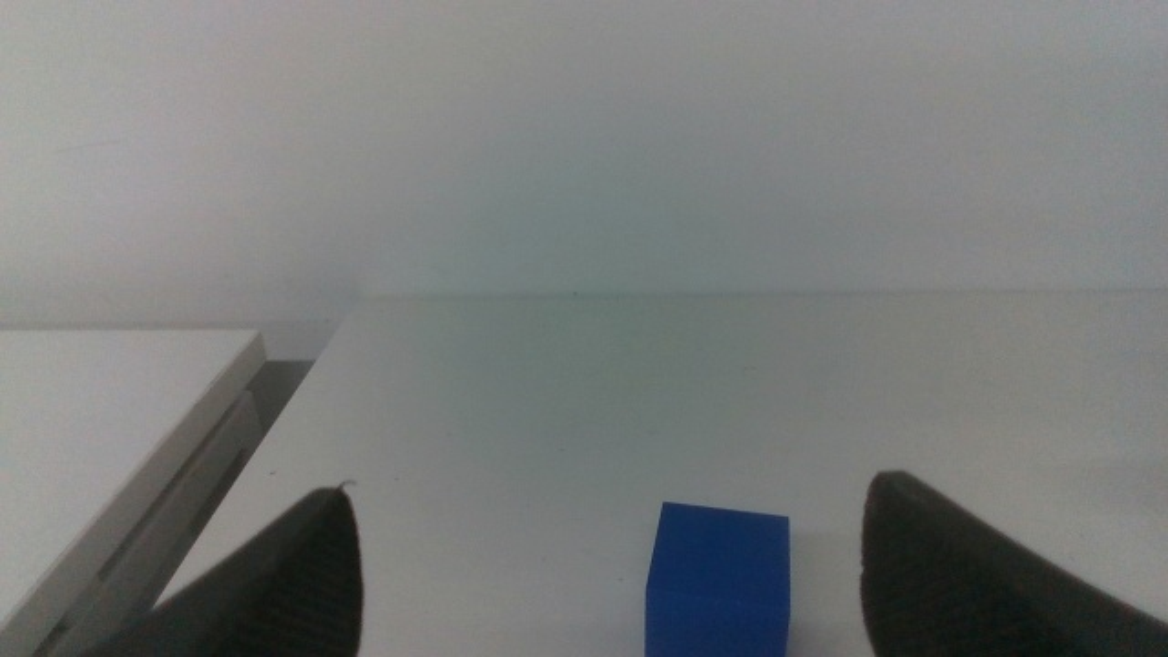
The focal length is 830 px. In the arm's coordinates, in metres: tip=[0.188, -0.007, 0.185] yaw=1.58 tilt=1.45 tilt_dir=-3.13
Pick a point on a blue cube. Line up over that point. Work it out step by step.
Blue cube: at (719, 568)
Where the gripper would land: below the picture
Gap right in the picture: about 0.047 m
Gap up in the picture: about 0.133 m
Picture right, in the arm's axes = (cos(yaw), sin(yaw)) = (cos(1.58), sin(1.58)) = (-0.009, 1.000)
Picture up, in the arm's axes = (-sin(yaw), cos(yaw)) = (-1.000, -0.009)
Move = gap right * picture right + gap up * picture up = 0.047 * (-0.009, 1.000) + 0.133 * (-1.000, -0.009) = (-0.133, 0.046) m
New position = tip + move = (0.188, -0.007) + (-0.133, 0.046) = (0.055, 0.039) m
Distance to move = sqrt((-0.133)^2 + 0.046^2) = 0.141 m
Lined up before moving (within 0.02 m)? 0.141 >= 0.02, so no
